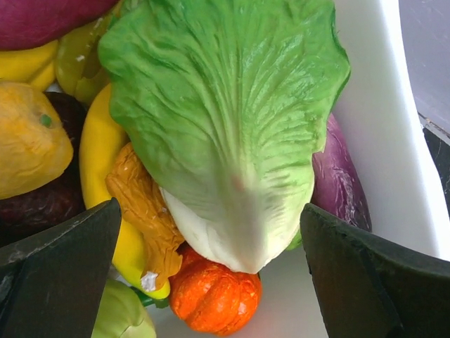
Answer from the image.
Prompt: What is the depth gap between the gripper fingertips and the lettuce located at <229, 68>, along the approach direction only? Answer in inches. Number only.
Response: 2

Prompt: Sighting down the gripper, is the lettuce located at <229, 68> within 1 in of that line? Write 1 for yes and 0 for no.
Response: 0

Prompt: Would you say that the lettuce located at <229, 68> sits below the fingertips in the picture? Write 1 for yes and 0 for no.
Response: 0

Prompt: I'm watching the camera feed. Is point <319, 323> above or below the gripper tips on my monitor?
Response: below

